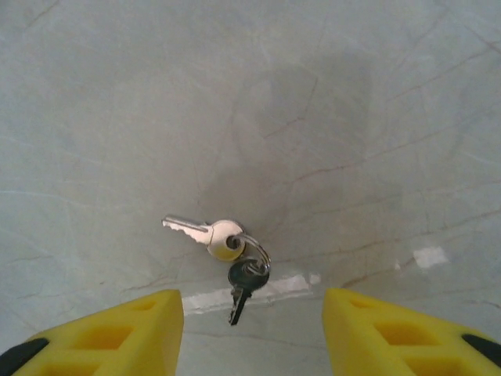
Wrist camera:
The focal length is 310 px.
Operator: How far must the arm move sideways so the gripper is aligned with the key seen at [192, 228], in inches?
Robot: Left by 0.8 inches
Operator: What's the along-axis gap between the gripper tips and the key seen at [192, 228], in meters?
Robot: 0.020 meters
